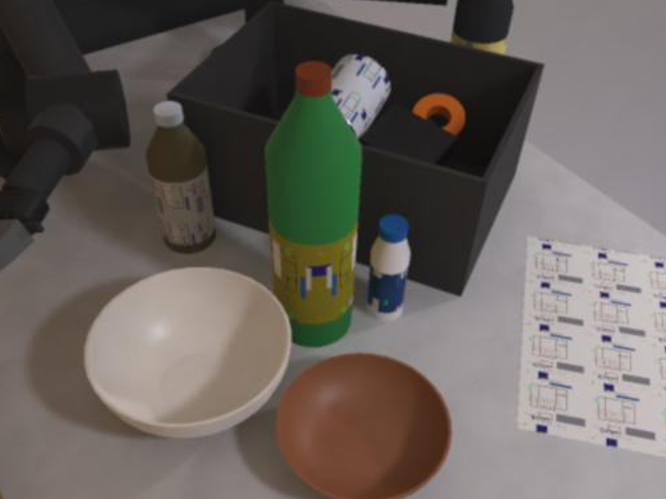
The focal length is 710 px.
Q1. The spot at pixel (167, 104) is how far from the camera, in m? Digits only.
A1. 0.785

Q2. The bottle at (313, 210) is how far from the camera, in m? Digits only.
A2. 0.642

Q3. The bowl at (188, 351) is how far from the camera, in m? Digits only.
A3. 0.764

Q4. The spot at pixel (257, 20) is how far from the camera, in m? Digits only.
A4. 0.969

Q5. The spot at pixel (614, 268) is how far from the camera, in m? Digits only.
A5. 0.880

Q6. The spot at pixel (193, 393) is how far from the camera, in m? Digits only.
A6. 0.726

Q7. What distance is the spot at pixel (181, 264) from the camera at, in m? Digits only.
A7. 0.869

